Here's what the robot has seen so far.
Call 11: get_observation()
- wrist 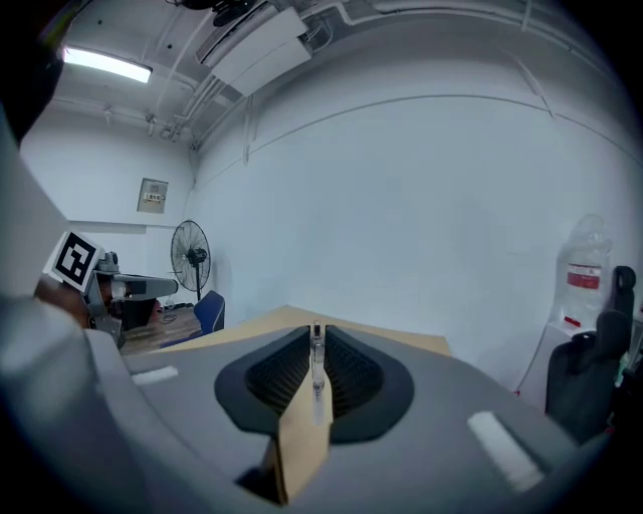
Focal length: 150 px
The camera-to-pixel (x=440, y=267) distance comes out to 60 cm.
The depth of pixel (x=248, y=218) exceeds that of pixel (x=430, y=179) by 64 cm.
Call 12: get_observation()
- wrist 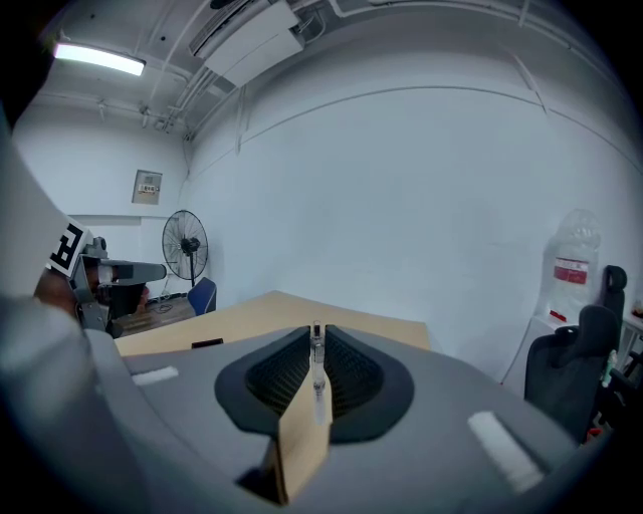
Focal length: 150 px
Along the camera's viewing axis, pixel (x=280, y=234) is 104 cm out.
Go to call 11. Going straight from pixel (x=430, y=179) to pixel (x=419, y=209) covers 17 cm.
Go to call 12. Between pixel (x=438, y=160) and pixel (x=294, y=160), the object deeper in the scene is pixel (x=294, y=160).
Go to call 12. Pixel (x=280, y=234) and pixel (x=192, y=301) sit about 91 cm from each other.
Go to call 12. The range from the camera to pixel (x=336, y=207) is 84 cm.
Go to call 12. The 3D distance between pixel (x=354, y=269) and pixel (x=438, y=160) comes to 72 cm.
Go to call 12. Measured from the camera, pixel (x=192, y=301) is 97 cm away.
